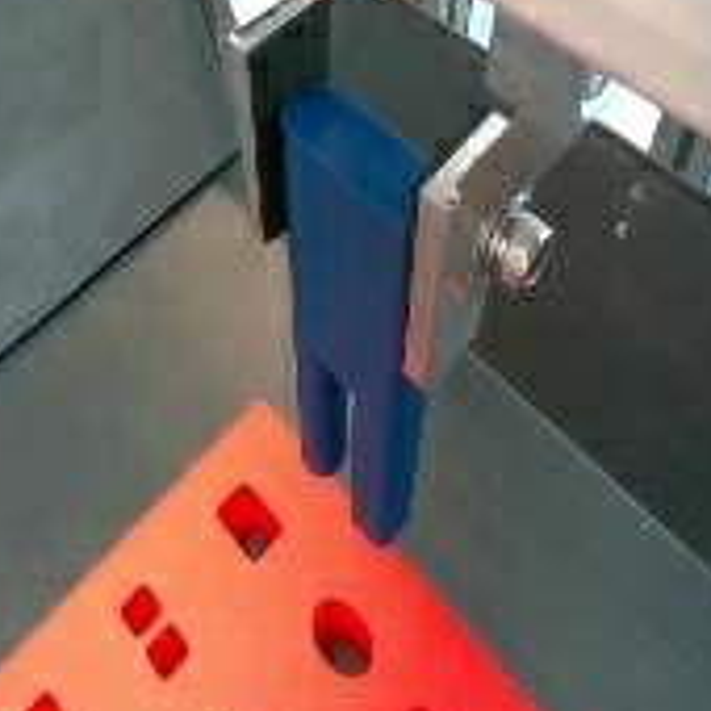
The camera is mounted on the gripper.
What's the straight distance from the surface at (449, 186) over to the surface at (633, 39)? (Unit: m) Reply in plain English. Roughly 0.042m in a straight line.
What's the length of the vector from the surface at (466, 462) to the surface at (18, 81)? (Unit: m) Reply in plain English. Around 0.407m.
Does the surface at (633, 39) sit beyond the 0.2m mark from the camera? (yes/no) No
